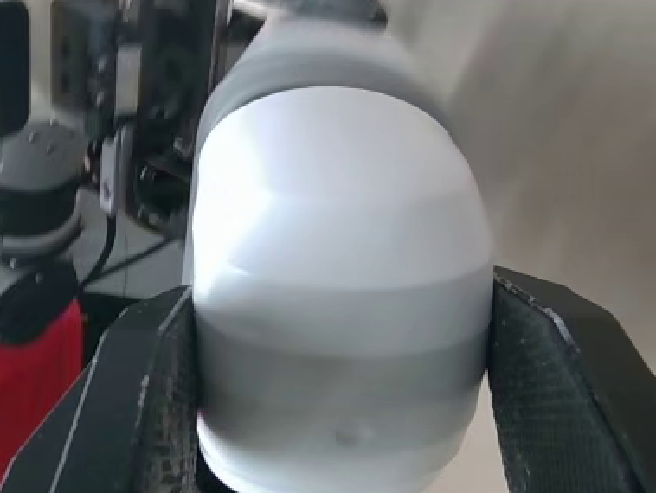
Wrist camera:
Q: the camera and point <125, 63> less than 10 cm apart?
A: No.
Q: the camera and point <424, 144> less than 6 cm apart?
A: No.
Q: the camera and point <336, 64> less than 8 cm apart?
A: No.
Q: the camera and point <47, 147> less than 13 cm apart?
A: No.
